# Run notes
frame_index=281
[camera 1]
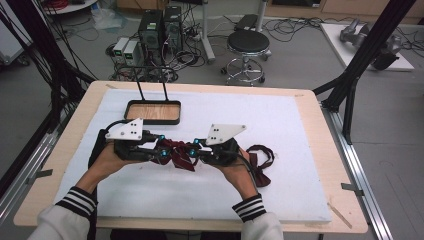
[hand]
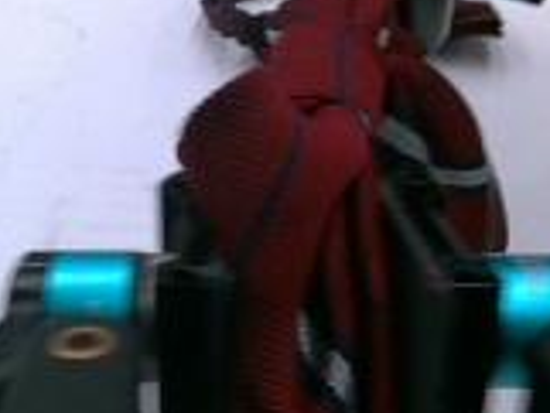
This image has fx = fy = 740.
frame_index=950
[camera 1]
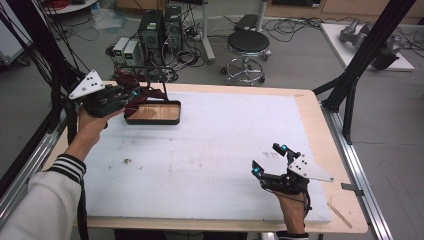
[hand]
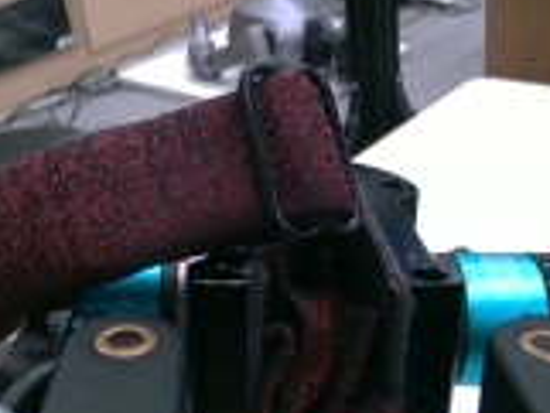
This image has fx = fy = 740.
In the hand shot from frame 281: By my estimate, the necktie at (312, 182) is 0.087 metres from the camera.
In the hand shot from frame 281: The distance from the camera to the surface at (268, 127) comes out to 0.089 metres.
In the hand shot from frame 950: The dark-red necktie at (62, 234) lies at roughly 0.083 metres from the camera.
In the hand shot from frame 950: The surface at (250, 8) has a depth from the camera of 2.591 metres.
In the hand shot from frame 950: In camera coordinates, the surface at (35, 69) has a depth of 2.754 metres.
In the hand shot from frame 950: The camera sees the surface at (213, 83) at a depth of 2.611 metres.
